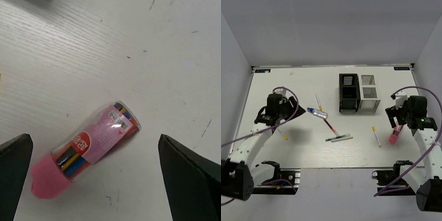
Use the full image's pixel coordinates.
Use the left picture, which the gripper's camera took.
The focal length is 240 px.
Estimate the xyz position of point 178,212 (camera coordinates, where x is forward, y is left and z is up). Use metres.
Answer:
(0.111, -0.032, -0.048)

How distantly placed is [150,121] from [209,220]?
0.224 meters

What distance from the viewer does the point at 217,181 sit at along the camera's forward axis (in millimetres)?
79

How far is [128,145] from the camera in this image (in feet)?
0.979

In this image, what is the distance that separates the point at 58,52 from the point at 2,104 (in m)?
0.084

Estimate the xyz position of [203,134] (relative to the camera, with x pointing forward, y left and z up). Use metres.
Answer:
(0.323, -0.124, -0.032)

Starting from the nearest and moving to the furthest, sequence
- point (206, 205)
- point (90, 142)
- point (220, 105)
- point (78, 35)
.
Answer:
point (206, 205) → point (90, 142) → point (78, 35) → point (220, 105)

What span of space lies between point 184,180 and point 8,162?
0.267 feet

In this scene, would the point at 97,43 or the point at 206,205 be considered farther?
the point at 97,43

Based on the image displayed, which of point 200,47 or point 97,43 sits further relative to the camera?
point 200,47

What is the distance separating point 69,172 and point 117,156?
74mm

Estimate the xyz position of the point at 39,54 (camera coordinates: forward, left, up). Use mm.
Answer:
(260, 78, 61)

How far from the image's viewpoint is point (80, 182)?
289mm

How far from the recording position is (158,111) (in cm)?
30.3

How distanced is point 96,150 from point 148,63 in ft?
0.409

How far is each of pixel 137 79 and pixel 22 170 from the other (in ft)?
0.631

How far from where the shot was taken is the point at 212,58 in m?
0.313

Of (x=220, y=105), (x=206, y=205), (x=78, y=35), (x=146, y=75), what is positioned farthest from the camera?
(x=220, y=105)

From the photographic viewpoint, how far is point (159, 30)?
0.953 feet

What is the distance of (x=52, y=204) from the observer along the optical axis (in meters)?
0.284

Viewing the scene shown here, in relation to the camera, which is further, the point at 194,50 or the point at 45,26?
the point at 194,50

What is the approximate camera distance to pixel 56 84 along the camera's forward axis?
268mm

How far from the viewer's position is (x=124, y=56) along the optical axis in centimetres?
28.4
